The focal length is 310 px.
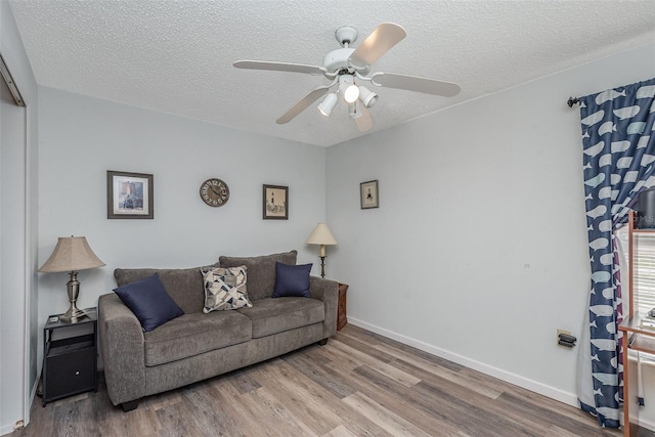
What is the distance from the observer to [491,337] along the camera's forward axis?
2.77 metres

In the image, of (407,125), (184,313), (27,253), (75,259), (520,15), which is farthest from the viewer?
(407,125)

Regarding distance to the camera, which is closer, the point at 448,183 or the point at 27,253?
the point at 27,253

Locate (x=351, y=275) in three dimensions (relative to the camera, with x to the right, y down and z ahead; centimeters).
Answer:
(32, 77, 419)

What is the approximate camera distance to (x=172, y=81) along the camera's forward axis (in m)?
2.54

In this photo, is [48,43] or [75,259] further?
[75,259]

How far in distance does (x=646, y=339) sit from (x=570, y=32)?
6.23ft

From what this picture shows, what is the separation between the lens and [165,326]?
8.14 ft

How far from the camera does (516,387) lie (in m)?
2.56

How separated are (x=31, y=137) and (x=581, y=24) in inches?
144

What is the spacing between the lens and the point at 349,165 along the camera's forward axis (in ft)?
14.0

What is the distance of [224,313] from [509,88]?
3194mm

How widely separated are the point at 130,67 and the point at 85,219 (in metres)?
1.43

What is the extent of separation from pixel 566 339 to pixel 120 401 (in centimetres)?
323

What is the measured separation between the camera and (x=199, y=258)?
3482 millimetres

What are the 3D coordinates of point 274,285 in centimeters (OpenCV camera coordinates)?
(-61, 77, 361)

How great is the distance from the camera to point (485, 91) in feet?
9.03

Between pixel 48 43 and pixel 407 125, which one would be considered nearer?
pixel 48 43

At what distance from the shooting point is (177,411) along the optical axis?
7.38ft

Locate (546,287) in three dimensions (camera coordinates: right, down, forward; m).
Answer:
(1.71, 0.54, 2.45)

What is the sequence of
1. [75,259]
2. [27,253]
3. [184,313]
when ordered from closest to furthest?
1. [27,253]
2. [75,259]
3. [184,313]

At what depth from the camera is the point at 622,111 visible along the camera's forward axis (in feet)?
6.70

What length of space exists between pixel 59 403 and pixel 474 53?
390cm
